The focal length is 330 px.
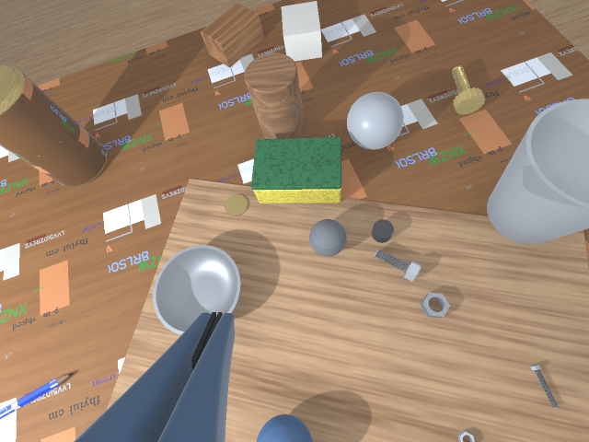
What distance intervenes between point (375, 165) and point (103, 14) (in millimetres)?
2380

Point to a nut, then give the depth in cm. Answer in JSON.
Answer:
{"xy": [442, 302], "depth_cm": 28.0}

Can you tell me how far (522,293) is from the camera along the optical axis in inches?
11.09

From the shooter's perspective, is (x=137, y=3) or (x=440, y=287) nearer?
(x=440, y=287)

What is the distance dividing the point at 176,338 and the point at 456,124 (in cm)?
36.2

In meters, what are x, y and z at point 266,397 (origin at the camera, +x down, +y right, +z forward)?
(0.149, -0.024, 0.275)

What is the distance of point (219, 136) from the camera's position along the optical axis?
390 millimetres

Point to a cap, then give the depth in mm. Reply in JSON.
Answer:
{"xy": [382, 230], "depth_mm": 304}

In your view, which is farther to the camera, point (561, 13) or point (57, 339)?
point (561, 13)

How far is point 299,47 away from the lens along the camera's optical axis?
15.90 inches

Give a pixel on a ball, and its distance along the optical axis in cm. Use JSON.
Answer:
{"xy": [328, 238], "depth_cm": 28.7}

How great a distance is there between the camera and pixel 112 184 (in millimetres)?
382

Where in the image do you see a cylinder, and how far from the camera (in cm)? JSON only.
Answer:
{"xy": [276, 96], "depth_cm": 30.0}

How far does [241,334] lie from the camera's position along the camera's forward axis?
297 mm

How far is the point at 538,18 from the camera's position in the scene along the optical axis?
40.0 cm

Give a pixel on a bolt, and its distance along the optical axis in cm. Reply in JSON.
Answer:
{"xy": [407, 268], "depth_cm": 29.1}

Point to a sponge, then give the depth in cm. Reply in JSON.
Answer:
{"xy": [297, 170], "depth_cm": 31.3}

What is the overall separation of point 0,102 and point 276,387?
33.8 centimetres

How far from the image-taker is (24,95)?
28.9 cm

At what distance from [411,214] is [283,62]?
191mm

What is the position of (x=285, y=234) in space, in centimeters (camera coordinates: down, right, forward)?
(1.3, -0.9, 32.9)

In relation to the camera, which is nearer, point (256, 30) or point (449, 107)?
point (449, 107)

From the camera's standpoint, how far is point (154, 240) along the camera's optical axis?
34.7cm
